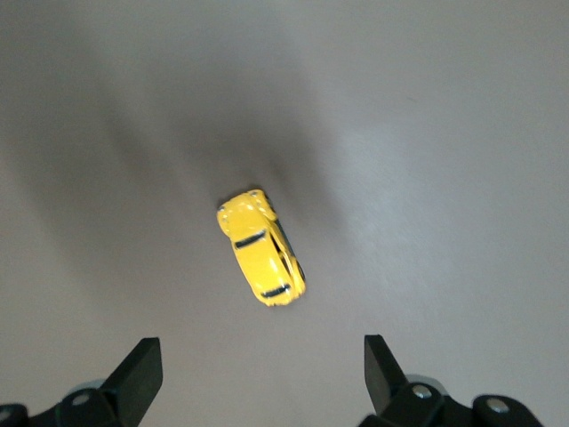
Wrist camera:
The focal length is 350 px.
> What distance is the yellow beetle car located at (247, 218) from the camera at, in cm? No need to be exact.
28 cm
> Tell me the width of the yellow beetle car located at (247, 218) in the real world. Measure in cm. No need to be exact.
5 cm
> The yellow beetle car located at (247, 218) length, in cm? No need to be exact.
10 cm
